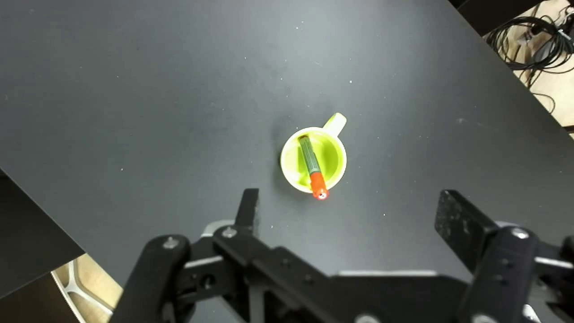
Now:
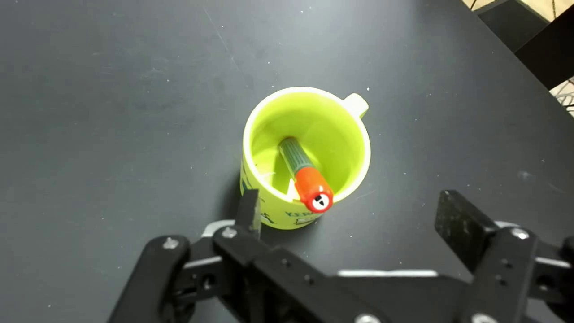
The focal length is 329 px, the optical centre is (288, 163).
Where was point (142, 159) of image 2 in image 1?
[223, 162]
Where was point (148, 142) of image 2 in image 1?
[223, 152]
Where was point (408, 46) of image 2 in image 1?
[379, 37]
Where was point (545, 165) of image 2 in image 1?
[477, 110]
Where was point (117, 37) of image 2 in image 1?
[183, 85]
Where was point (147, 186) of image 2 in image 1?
[231, 177]
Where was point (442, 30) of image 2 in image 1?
[406, 13]
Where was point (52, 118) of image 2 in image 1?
[169, 149]
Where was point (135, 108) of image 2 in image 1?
[210, 132]
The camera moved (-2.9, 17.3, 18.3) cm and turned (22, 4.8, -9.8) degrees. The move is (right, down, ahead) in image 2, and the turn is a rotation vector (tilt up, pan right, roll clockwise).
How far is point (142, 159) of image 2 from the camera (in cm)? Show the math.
In image 1: (223, 162)
Lens distortion: small
With the camera's turn undone = (223, 162) rotated by (-22, -4.8, 9.8) degrees = (178, 280)
Shift in y = 280 - 159 = 121 px
Pixels from centre = 280 - 163 = 117 px
Depth = (focal length × move down - pixels from centre × move ahead) / shift = (329 × 17.3 - 117 × 18.3) / 121 = (5691.7 - 2141.1) / 121 = 3550.6 / 121 = 29.3 cm
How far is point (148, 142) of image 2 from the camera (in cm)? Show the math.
In image 1: (223, 152)
Lens distortion: small
With the camera's turn undone = (223, 152) rotated by (-22, -4.8, 9.8) degrees = (181, 269)
Shift in y = 269 - 142 = 127 px
Pixels from centre = 269 - 163 = 106 px
Depth = (focal length × move down - pixels from centre × move ahead) / shift = (329 × 17.3 - 106 × 18.3) / 127 = (5691.7 - 1939.8) / 127 = 3751.9 / 127 = 29.5 cm
